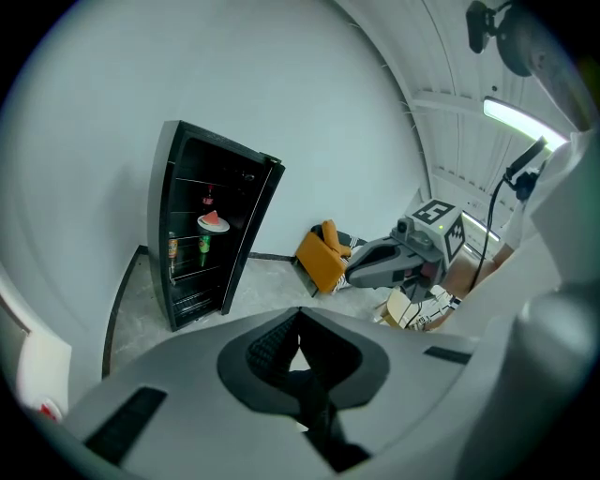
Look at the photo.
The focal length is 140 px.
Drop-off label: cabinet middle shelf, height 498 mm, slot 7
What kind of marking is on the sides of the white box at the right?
Black and white square markers

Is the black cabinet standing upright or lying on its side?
Standing upright

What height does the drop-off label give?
The label gives a height of 498 mm.

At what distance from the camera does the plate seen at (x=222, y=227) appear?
62 cm

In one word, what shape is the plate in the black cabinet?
Round

